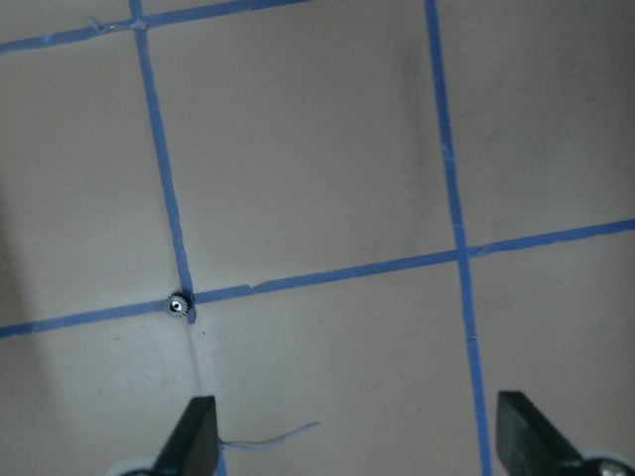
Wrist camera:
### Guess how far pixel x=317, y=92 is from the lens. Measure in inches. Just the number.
15.5

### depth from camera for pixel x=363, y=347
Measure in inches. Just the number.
16.5

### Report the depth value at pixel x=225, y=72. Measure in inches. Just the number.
15.3

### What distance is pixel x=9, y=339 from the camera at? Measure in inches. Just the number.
16.2

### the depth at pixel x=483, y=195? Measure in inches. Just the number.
16.0

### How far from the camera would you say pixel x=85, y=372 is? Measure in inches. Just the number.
16.4

